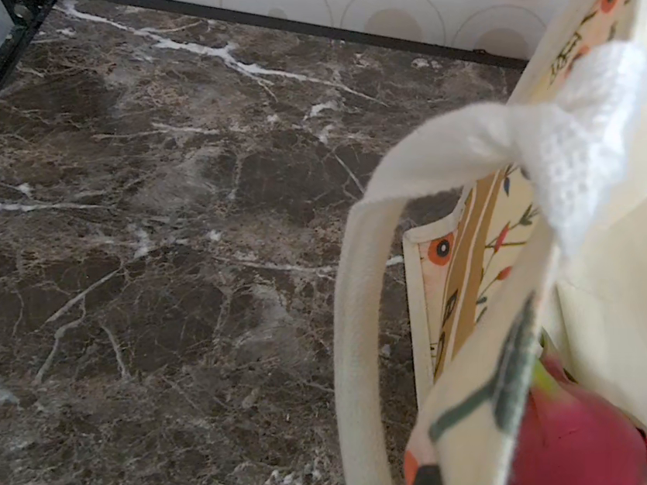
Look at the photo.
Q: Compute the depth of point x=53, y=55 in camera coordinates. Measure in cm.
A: Roughly 46.1 cm.
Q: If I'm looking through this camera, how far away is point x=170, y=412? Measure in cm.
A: Roughly 33.3 cm from the viewpoint.
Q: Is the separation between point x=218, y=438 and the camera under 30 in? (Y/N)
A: Y
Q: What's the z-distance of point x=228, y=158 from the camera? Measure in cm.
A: It's 41.4 cm away.
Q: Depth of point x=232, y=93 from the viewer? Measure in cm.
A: The camera is 44.5 cm from point x=232, y=93.
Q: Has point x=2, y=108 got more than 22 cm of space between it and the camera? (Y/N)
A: Y
